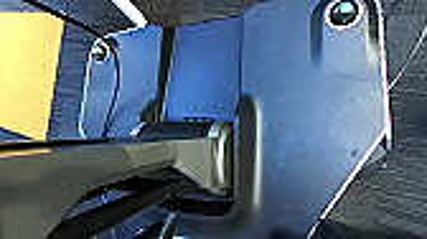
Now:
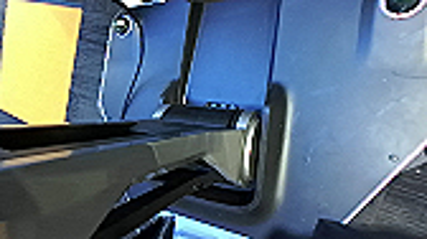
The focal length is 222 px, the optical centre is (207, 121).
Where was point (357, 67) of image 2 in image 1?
[313, 74]
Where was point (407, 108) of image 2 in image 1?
[361, 106]
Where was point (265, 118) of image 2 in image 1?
[236, 127]
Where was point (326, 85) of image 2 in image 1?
[289, 92]
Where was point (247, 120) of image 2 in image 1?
[219, 129]
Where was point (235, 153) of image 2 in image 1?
[206, 159]
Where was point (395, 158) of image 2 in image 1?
[356, 154]
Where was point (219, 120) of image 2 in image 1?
[192, 132]
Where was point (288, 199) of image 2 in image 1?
[265, 203]
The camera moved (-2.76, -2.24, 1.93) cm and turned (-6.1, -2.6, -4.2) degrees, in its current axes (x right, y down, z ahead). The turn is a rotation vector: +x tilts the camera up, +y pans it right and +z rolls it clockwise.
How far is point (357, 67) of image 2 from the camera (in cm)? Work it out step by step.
Match in image 1: (313, 74)
Lens distortion: small
Without the rotation = (313, 74) rotated by (6.1, 2.6, 4.2) degrees = (333, 56)
Disparity in x = 333 - 357 = -24 px
Pixels from centre = 333 - 207 = 126 px
Depth = (focal length * move right - pixels from centre * move ahead) / disparity = (222 * (-2.76) - 126 * 1.93) / (-24) = (-612.72 - 243.18) / (-24) = -855.9 / (-24) = 35.7 cm
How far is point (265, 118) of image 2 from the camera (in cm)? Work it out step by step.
Match in image 1: (236, 127)
Lens distortion: small
Without the rotation = (236, 127) rotated by (6.1, 2.6, 4.2) degrees = (247, 106)
Disparity in x = 247 - 265 = -18 px
Pixels from centre = 247 - 207 = 40 px
Depth = (focal length * move right - pixels from centre * move ahead) / disparity = (222 * (-2.76) - 40 * 1.93) / (-18) = (-612.72 - 77.2) / (-18) = -689.92 / (-18) = 38.3 cm
